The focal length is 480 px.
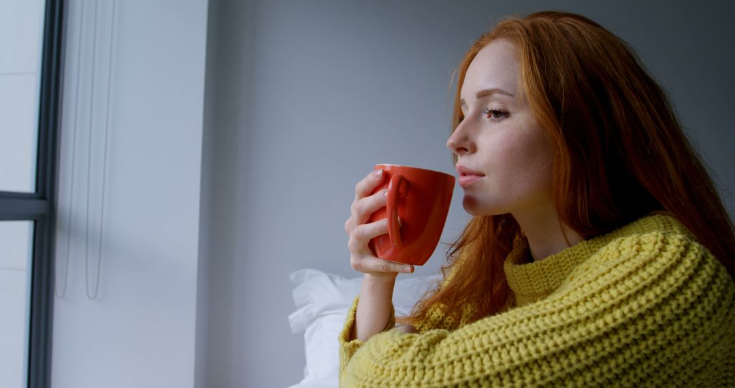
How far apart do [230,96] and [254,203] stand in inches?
16.6

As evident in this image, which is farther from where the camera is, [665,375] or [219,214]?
[219,214]

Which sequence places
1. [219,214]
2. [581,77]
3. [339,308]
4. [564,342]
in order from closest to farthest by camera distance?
1. [564,342]
2. [581,77]
3. [339,308]
4. [219,214]

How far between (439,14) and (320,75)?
0.52 meters

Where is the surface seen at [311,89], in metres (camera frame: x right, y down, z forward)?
(-0.22, -0.40, 1.87)

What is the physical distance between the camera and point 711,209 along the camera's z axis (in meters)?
0.60

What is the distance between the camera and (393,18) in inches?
73.8

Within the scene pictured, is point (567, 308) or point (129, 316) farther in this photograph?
point (129, 316)

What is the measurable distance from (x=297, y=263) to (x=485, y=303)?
46.2 inches

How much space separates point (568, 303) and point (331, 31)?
5.36ft

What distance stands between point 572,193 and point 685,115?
1690 millimetres

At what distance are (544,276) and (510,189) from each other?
5.3 inches

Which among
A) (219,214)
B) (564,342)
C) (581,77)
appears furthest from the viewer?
(219,214)

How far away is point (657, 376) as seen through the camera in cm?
43

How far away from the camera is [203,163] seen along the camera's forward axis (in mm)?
1733

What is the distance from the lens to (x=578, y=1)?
6.14 ft

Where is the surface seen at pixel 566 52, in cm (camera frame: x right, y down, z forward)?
(25, -17, 60)

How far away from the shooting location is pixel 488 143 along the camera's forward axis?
600mm

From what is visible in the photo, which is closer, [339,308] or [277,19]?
[339,308]

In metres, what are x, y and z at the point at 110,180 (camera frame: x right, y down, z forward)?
(-0.89, -0.05, 1.67)

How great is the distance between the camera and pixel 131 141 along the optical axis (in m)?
1.67

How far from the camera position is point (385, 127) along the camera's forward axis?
186cm

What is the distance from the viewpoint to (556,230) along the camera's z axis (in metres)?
0.66
